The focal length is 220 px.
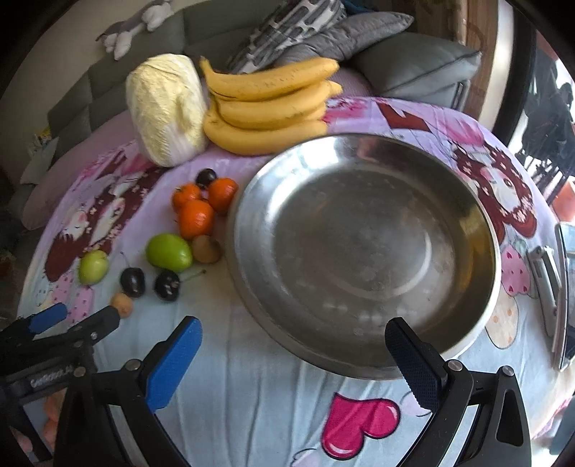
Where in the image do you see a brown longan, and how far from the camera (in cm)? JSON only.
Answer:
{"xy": [122, 304], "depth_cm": 16.3}

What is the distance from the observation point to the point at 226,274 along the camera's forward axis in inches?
7.17

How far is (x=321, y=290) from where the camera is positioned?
167 mm

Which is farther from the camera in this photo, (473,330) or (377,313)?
(377,313)

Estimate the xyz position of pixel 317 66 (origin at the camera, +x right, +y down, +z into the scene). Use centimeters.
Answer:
(3.4, -24.5, 21.2)

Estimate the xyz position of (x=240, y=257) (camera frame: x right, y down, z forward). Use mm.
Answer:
(-37, 3, 158)

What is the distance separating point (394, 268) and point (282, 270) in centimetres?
9.4

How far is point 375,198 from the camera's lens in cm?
20.8

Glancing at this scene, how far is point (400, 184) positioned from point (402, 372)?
0.197m

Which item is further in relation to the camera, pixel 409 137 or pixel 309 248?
pixel 409 137

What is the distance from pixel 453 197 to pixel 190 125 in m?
0.297

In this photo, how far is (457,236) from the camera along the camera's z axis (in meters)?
0.170

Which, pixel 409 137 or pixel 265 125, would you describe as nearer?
pixel 265 125

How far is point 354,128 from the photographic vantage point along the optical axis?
0.922 feet

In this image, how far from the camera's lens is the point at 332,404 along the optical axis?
0.120 m

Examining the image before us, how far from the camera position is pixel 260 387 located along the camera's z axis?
13.2 cm

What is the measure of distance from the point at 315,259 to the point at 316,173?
101mm

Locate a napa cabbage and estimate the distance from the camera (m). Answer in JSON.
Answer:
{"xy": [165, 108], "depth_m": 0.188}

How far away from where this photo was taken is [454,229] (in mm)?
174

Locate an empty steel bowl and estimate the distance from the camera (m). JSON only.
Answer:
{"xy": [359, 244], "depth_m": 0.184}
